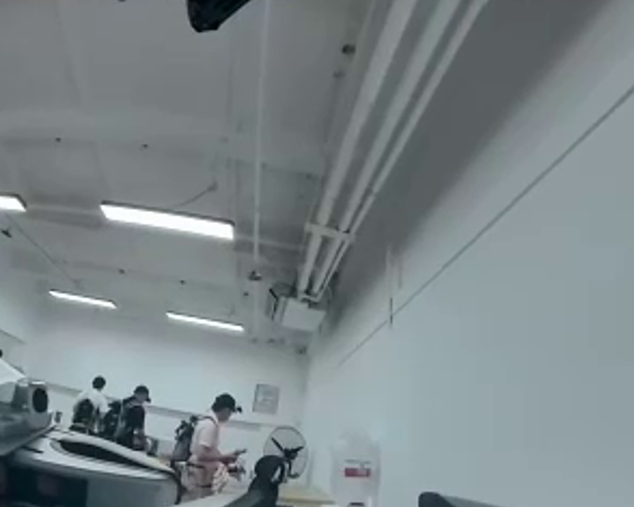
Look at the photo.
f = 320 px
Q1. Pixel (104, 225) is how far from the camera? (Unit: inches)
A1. 152.4

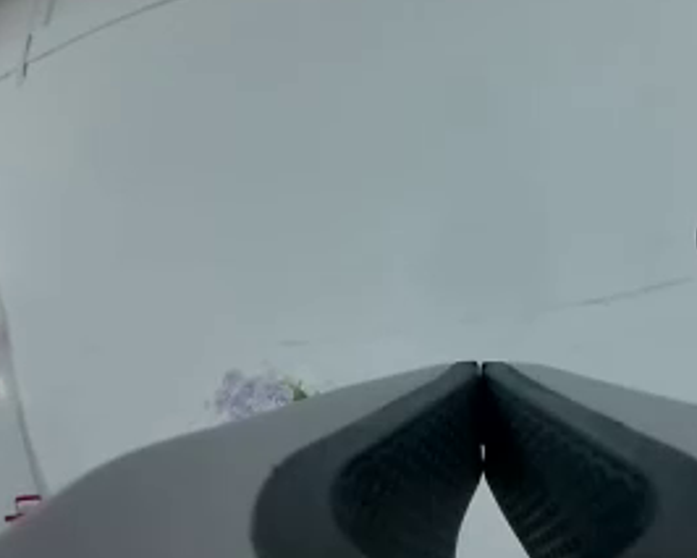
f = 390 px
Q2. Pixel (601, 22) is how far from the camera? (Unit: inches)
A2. 27.8

